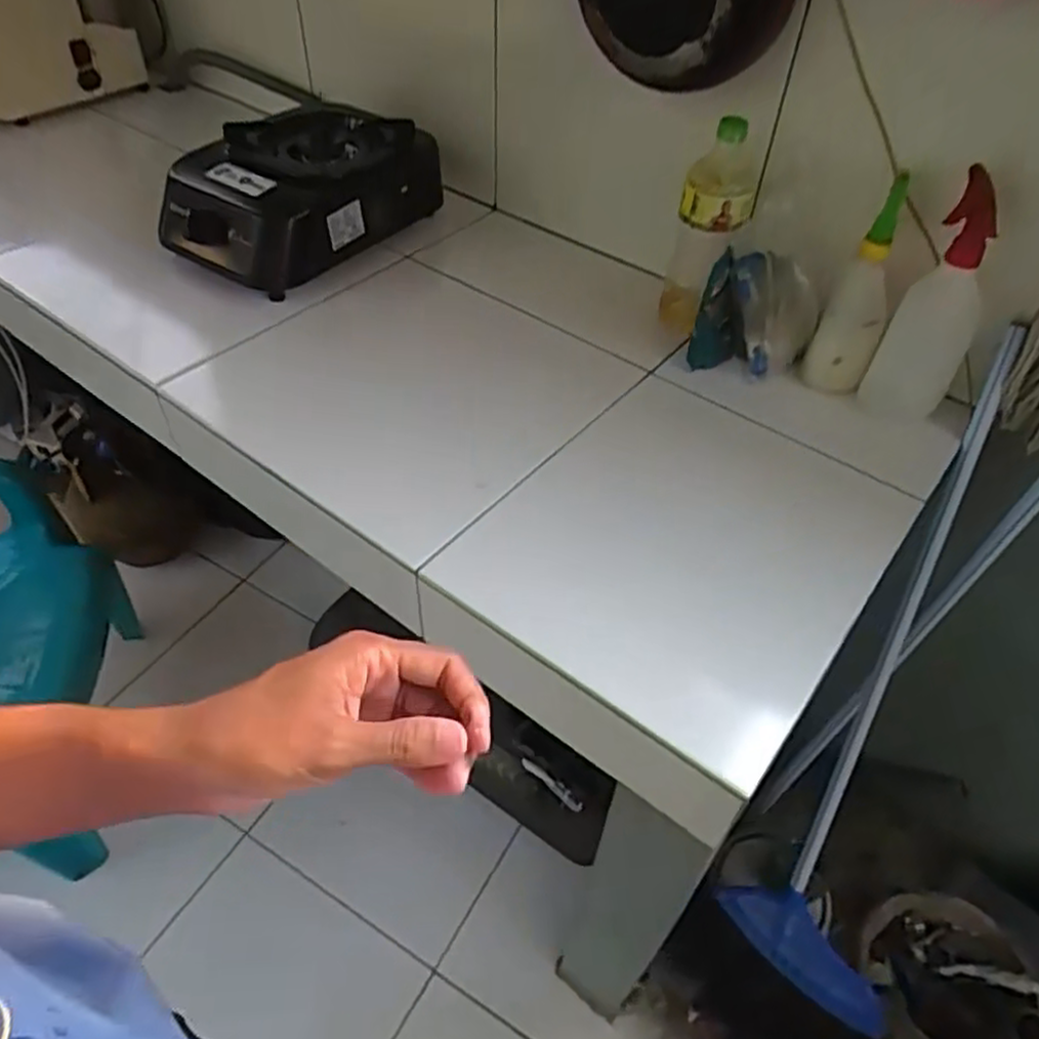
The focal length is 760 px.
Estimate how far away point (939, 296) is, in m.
0.75
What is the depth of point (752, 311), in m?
0.85
